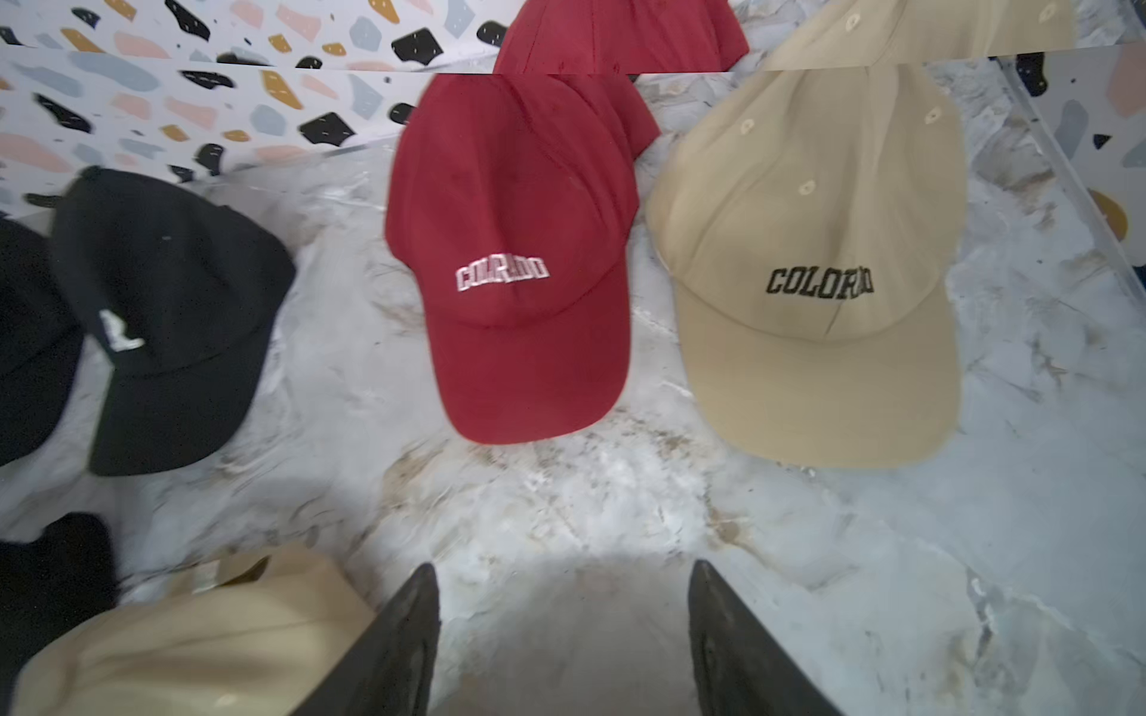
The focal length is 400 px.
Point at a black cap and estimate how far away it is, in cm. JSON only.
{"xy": [173, 274], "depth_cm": 33.3}
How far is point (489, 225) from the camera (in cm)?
27.6
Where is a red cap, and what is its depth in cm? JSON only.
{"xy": [515, 200], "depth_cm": 30.1}
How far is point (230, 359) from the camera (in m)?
0.346
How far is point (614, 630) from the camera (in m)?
0.252
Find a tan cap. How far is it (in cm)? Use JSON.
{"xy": [809, 197], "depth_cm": 26.2}
